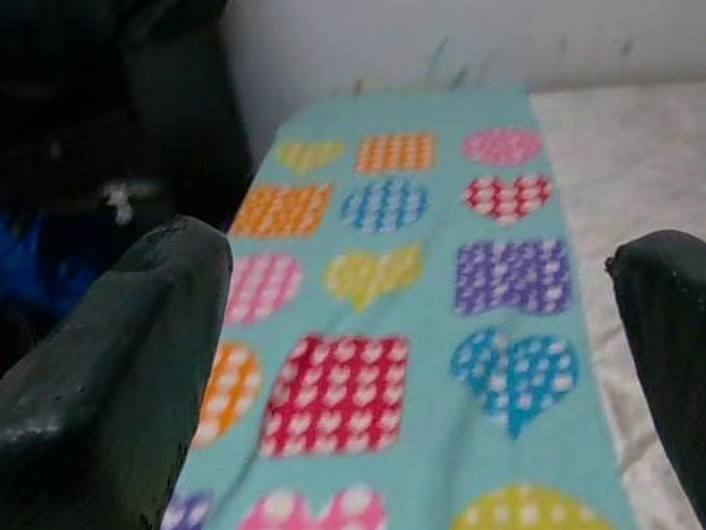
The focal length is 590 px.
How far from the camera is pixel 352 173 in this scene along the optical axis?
0.943 m

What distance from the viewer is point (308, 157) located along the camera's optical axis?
1004mm

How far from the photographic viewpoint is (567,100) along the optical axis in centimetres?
108.0

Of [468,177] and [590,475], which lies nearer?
[590,475]

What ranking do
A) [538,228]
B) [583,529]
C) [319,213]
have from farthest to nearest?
[319,213] > [538,228] > [583,529]

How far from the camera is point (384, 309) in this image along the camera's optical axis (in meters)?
0.670

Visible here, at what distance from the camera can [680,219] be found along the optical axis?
2.418 ft

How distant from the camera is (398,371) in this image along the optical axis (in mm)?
590

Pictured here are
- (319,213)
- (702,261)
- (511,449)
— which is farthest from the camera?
(319,213)

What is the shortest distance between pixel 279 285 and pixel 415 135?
0.434 metres

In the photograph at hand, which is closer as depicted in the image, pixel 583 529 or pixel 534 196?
pixel 583 529

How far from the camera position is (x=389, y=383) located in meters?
0.580

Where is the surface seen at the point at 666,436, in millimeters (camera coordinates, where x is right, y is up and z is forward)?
(47, -26, 88)

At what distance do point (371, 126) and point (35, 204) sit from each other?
0.612 metres

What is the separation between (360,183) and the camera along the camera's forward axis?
91.3 centimetres

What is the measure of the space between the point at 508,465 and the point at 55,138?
0.852 m

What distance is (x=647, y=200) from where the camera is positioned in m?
0.781

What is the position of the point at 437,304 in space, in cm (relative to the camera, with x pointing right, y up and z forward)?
(9.6, -4.4, 66.2)

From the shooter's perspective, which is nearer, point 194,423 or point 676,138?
point 194,423

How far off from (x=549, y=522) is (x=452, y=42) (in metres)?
0.942

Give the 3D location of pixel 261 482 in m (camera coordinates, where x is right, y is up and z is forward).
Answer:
(-0.077, -0.184, 0.514)

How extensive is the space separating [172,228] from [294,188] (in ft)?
2.760

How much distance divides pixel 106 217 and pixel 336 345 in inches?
24.40
